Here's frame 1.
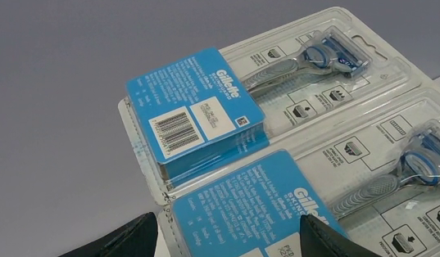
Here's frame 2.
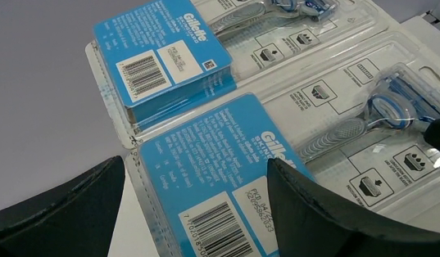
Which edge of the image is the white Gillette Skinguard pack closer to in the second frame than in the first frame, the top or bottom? top
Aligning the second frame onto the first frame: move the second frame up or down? down
